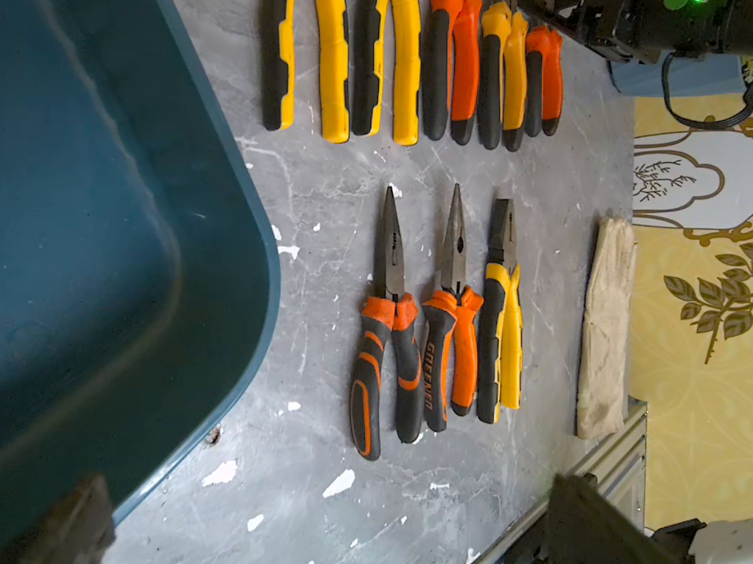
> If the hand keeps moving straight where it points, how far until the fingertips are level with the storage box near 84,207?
115 mm in the pointing direction.
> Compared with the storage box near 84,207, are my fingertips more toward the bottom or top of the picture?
The fingertips are nearer the bottom of the picture than the storage box near 84,207.
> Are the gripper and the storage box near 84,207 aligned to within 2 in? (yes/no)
no
